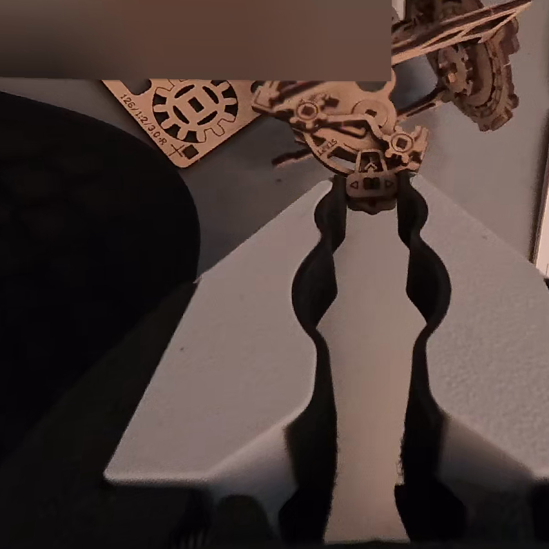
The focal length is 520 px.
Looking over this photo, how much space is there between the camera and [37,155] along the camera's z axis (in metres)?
0.182

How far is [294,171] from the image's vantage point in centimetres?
20.1

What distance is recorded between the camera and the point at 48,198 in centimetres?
18.1

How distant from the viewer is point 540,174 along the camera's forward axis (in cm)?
20.1

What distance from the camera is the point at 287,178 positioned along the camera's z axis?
0.200m

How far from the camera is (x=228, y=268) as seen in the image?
0.102 m
